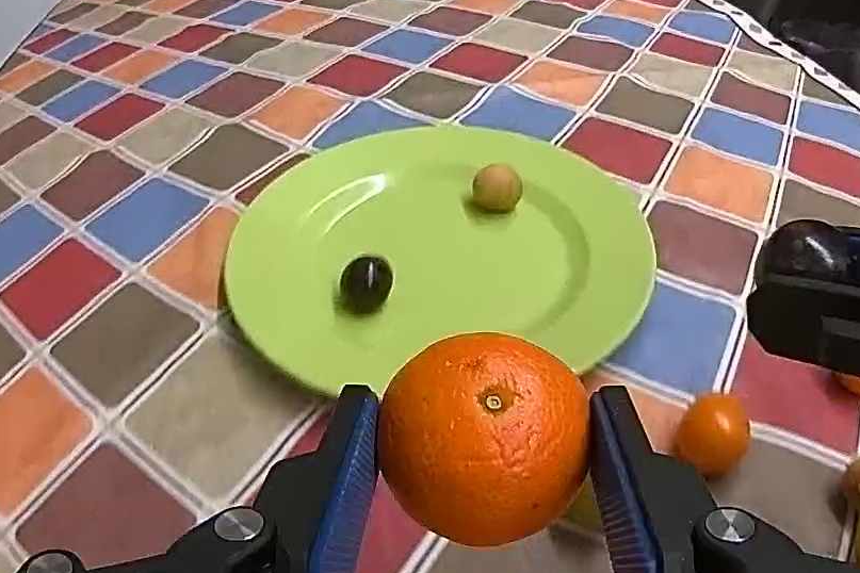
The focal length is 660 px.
> In the image, is the dark round fruit at (807, 245) up or down from the orange at (481, 418)?
up
> Horizontally in the photo, is the path from the small tan fruit at (499, 187) to the dark round fruit at (807, 245) to the right or to the left?
right
> Moving the green plate at (557, 274) horizontally to reach the dark round fruit at (807, 245): right or left?
right
> When the small tan fruit at (499, 187) is moved to the orange at (481, 418), is the motion up or down in the image?
down
> Judging by depth from the camera, is the orange at (481, 418) closer or farther than the small tan fruit at (499, 187)?
closer
> From the green plate at (557, 274) to the orange at (481, 418): what is the 3D move in camera-relative left/right, up/down and forward/back?
left by 3.9 cm, then down by 0.9 cm, then back by 23.3 cm
> Would you say the orange at (481, 418) is wider than 6 cm? True or false?
false
> If the robot picked up the small tan fruit at (499, 187) and set it down at the dark round fruit at (807, 245), would the object move farther from the camera or closer to the camera?
closer
